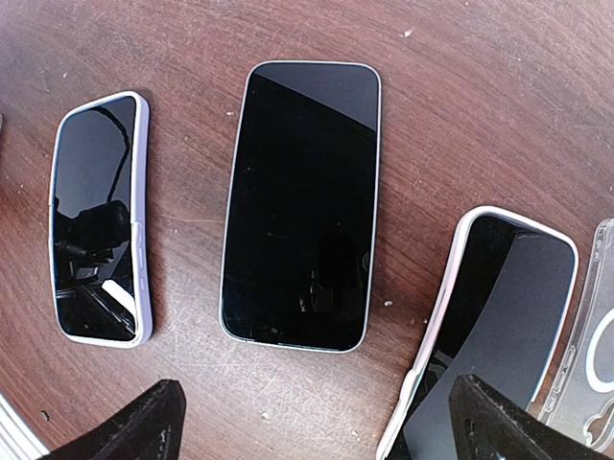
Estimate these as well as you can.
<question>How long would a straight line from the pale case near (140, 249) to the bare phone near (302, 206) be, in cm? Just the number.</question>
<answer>9.0</answer>
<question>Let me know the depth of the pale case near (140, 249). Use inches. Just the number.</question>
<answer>6.2</answer>
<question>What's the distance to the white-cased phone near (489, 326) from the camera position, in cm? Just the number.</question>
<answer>13.9</answer>
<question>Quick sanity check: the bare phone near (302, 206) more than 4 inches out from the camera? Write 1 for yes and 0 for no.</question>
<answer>1</answer>
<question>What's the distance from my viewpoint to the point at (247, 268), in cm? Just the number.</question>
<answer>15.5</answer>
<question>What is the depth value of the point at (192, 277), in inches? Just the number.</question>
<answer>6.5</answer>
